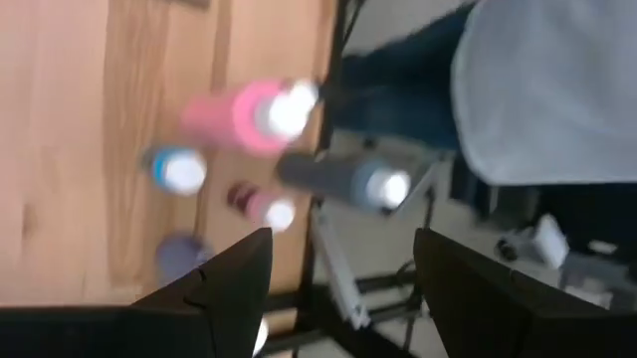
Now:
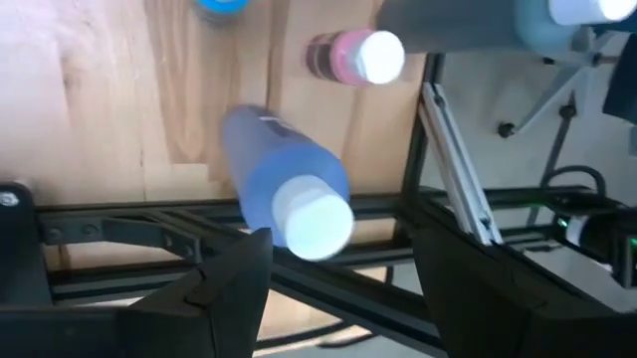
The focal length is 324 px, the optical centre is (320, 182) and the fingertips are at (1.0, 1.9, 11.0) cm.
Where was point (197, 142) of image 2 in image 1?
[135, 264]
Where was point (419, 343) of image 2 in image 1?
out of view
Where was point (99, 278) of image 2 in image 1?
out of view
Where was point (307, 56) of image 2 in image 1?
[227, 196]
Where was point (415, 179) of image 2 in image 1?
[309, 278]
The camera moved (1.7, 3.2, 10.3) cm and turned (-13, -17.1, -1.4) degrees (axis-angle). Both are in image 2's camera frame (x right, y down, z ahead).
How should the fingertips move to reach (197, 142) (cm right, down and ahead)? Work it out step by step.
In image 1: (135, 264)
Lens distortion: small
Corrected for the turn = (135, 264) rotated by (13, 17.1, 1.4) degrees = (250, 181)
Shift in x = 250 − 197 = 53 px
Pixels from centre = 250 − 320 = -70 px
Depth = (focal length × move right − pixels from centre × move ahead) ÷ shift = (324 × 1.7 − (-70) × 10.3) ÷ 53 = (550.8 − (-721)) ÷ 53 = 1271.8 ÷ 53 = 24.0 cm
Right of the camera = (x − centre x) × depth ÷ focal length = (197 − 320) × 24.0 ÷ 324 = -9.1 cm
Down from the camera = (y − centre y) × depth ÷ focal length = (142 − 182) × 24.0 ÷ 324 = -3.0 cm
Offset = (right, down, depth) − fingertips = (-9.1, -3.0, 24.0) − (1.0, 1.9, 11.0) = (-10.1, -4.9, 13.0) cm
Would the fingertips close on that exact spot? no
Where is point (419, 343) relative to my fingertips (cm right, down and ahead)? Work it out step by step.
In image 1: out of view, so can't triangulate
Estimated depth ≈ 17.0 cm
Right of the camera ≈ 5.3 cm
Down from the camera ≈ 8.6 cm
Offset = (right, down, depth) − fingertips = (5.3, 8.6, 17.0) − (1.0, 1.9, 11.0) = (4.3, 6.7, 6.0) cm
Would the fingertips close on that exact spot? no
